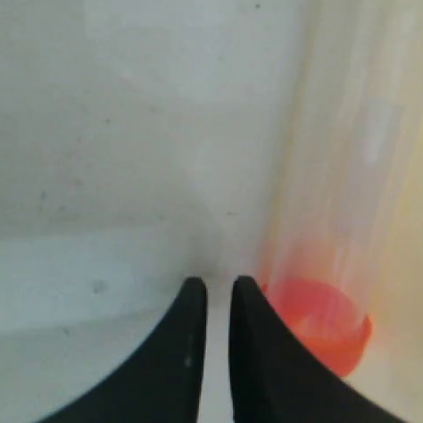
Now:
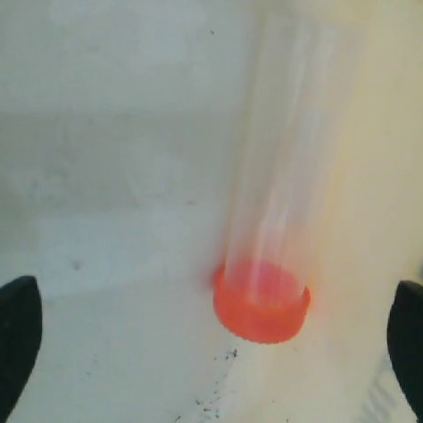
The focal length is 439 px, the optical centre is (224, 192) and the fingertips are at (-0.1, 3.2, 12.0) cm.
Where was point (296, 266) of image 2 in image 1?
[354, 289]
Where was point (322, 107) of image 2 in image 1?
[393, 98]
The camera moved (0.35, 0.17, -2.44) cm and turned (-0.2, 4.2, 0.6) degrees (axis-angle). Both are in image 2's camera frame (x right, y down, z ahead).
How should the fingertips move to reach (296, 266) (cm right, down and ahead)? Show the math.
In image 1: (354, 289)
Lens distortion: small
Corrected for the turn = (354, 289) rotated by (0.2, -4.2, -0.6) degrees = (321, 284)
Disparity in x = 321 - 296 = 25 px
Pixels from centre = 321 - 224 = 97 px
Depth = (focal length · move right - pixels from centre · move ahead) / disparity = (439 · 0.35 - 97 · (-2.44)) / 25 = (153.65 - (-236.68)) / 25 = 390.33 / 25 = 15.6 cm
Right of the camera = (x - centre x) · depth / focal length = (296 - 224) · 15.6 / 439 = 2.6 cm
Down from the camera = (y - centre y) · depth / focal length = (266 - 192) · 15.6 / 439 = 2.6 cm
Offset = (right, down, depth) - fingertips = (2.6, 2.6, 15.6) - (-0.1, 3.2, 12.0) = (2.7, -0.6, 3.6) cm
Between the fingers? no
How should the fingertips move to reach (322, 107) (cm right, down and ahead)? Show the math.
In image 1: (393, 98)
Lens distortion: small
Corrected for the turn = (393, 98) rotated by (0.2, -4.2, -0.6) degrees = (356, 97)
Disparity in x = 356 - 322 = 34 px
Pixels from centre = 356 - 224 = 132 px
Depth = (focal length · move right - pixels from centre · move ahead) / disparity = (439 · 0.35 - 132 · (-2.44)) / 34 = (153.65 - (-322.08)) / 34 = 475.73 / 34 = 14.0 cm
Right of the camera = (x - centre x) · depth / focal length = (322 - 224) · 14.0 / 439 = 3.1 cm
Down from the camera = (y - centre y) · depth / focal length = (107 - 192) · 14.0 / 439 = -2.7 cm
Offset = (right, down, depth) - fingertips = (3.1, -2.7, 14.0) - (-0.1, 3.2, 12.0) = (3.2, -5.9, 2.0) cm
Between the fingers? no
